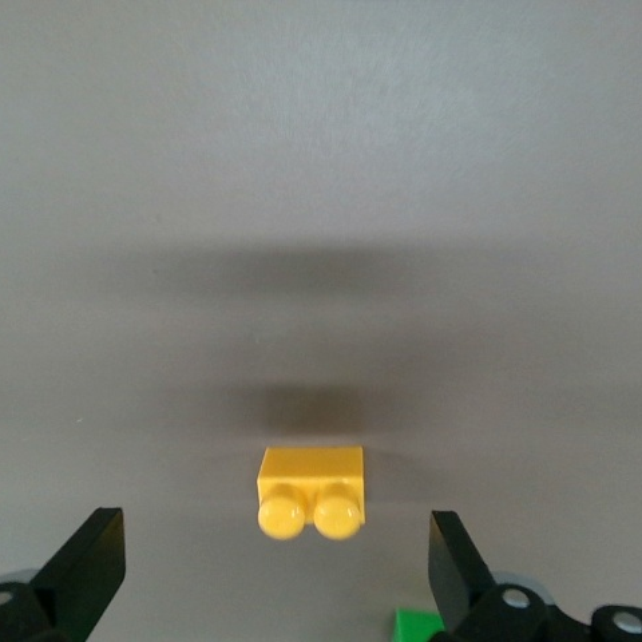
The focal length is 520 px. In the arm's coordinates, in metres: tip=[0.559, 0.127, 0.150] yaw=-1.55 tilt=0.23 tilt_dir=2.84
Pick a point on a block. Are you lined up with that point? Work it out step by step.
Block: pixel (305, 484)
Where the gripper would land: (313, 352)
Gap right in the picture ~ -0.002 m
Gap up in the picture ~ -0.066 m
Picture right, in the arm's axes = (cos(yaw), sin(yaw)) = (cos(-1.55), sin(-1.55)) = (0.021, -1.000)
Picture up, in the arm's axes = (-sin(yaw), cos(yaw)) = (1.000, 0.021)
Move = gap right * picture right + gap up * picture up = -0.002 * (0.021, -1.000) + (-0.066) * (1.000, 0.021) = (-0.066, 0.001) m
Target = tip + move = (0.559, 0.127) + (-0.066, 0.001) = (0.493, 0.128) m
Length of the move = sqrt((-0.066)**2 + 0.001**2) = 0.066 m
Lined up (within 0.02 m)? 0.066 >= 0.02, so no
